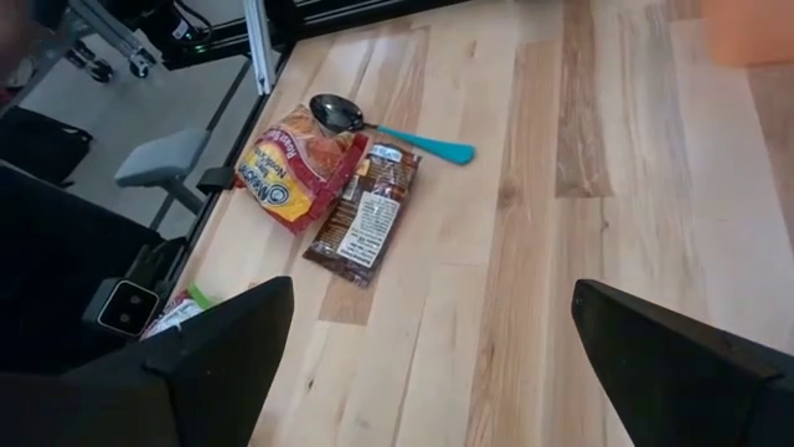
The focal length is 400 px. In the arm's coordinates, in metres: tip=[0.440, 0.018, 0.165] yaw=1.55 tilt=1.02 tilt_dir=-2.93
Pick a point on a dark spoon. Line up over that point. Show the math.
Dark spoon: pixel (340, 116)
Spot straight below the gripper: (516, 412)
Gap right in the picture ~ -0.128 m
Gap up in the picture ~ 0.287 m
Picture right, in the arm's axes = (cos(yaw), sin(yaw)) = (cos(1.55), sin(1.55)) = (0.021, 1.000)
Picture up, in the arm's axes = (-sin(yaw), cos(yaw)) = (-1.000, 0.021)
Move = gap right * picture right + gap up * picture up = -0.128 * (0.021, 1.000) + 0.287 * (-1.000, 0.021) = (-0.290, -0.122) m
New position = tip + move = (0.440, 0.018) + (-0.290, -0.122) = (0.150, -0.104) m
Distance to move = sqrt((-0.290)**2 + (-0.122)**2) = 0.315 m
Already lined up (within 0.02 m)? 0.315 >= 0.02, so no
